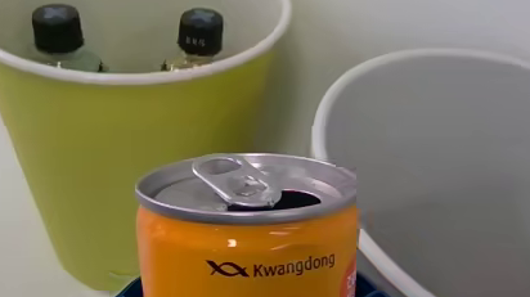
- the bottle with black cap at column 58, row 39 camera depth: 32.6 centimetres.
